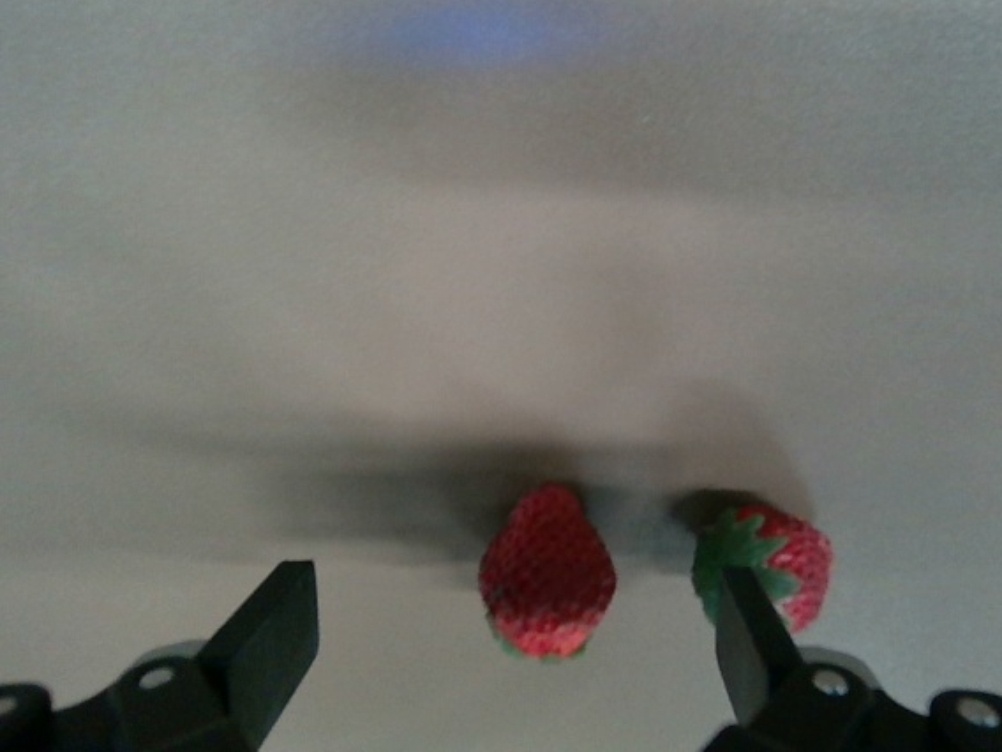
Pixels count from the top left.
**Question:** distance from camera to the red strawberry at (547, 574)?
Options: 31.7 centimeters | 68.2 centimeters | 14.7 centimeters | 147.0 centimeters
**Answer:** 14.7 centimeters

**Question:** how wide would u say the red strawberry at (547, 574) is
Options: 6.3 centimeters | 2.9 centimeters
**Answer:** 2.9 centimeters

